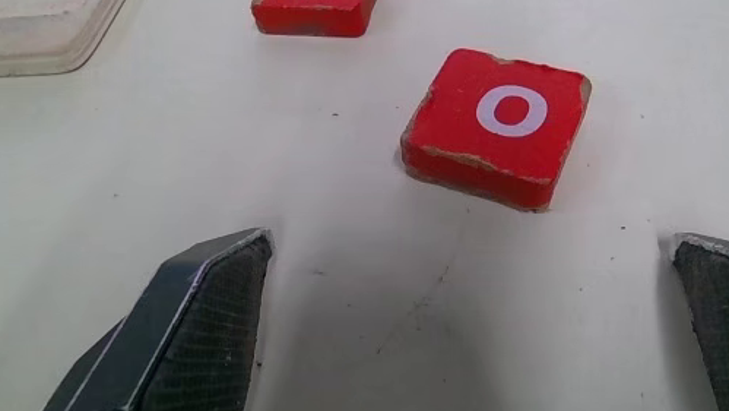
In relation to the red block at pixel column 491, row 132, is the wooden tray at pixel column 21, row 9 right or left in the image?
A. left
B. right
A.
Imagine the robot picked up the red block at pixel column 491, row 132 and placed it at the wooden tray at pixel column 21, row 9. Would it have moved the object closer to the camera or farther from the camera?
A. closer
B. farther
B.
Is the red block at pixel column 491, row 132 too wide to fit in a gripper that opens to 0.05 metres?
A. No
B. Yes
A.
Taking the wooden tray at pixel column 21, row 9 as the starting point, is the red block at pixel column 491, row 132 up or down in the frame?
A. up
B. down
B.
